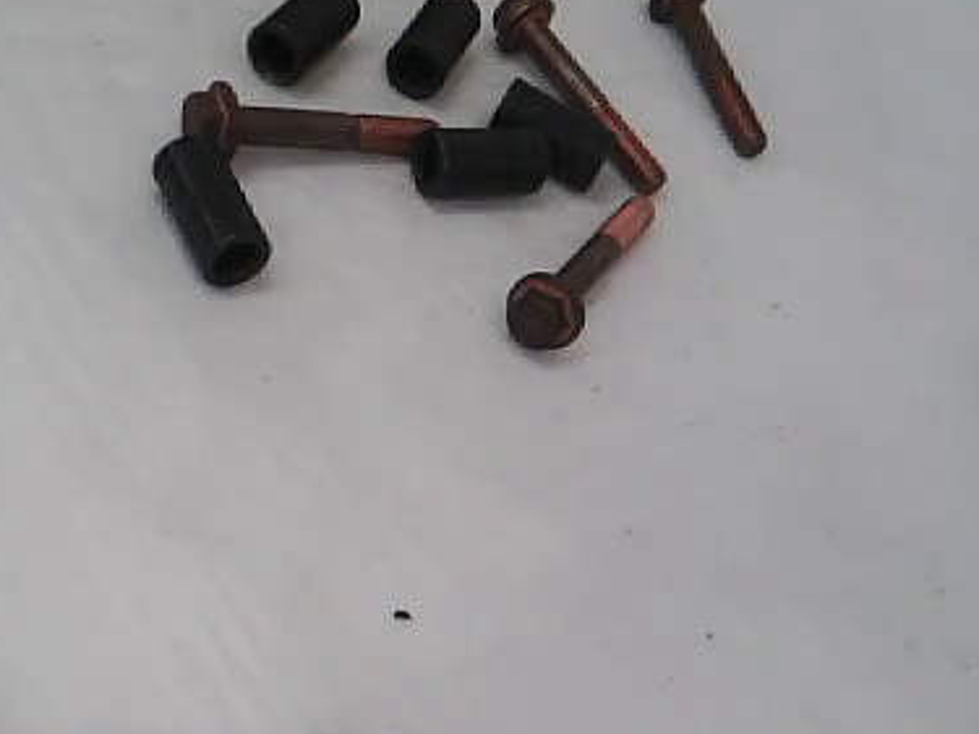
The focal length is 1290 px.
[request] distance camera the rusty bolt @ x=526, y=14
(in cm)
[reply] 38.8 cm
[request] distance camera the matte black cylindrical sleeve @ x=212, y=212
(in cm)
[reply] 30.5 cm
[request] what is distance between the rusty bolt @ x=526, y=14 and the matte black cylindrical sleeve @ x=212, y=212
(in cm)
[reply] 14.1 cm
[request] How much jaw opening does the matte black cylindrical sleeve @ x=212, y=212 require? (in cm)
[reply] 1.8 cm
[request] What's your best estimate of how long the matte black cylindrical sleeve @ x=212, y=212 is? (in cm)
[reply] 3.7 cm
